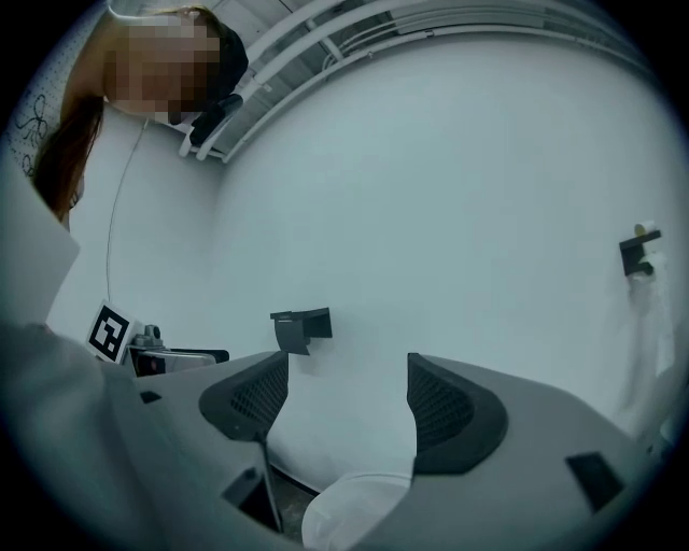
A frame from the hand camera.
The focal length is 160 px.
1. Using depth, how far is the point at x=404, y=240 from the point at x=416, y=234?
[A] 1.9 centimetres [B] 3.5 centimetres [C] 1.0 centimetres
B
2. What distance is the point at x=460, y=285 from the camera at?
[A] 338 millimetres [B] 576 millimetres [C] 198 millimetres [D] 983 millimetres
A
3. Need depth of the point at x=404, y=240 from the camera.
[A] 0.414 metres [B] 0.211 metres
A
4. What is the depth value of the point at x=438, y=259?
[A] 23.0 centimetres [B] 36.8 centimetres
B
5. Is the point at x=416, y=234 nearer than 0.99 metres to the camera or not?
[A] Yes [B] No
A
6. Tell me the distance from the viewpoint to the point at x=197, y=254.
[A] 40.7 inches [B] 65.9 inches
A
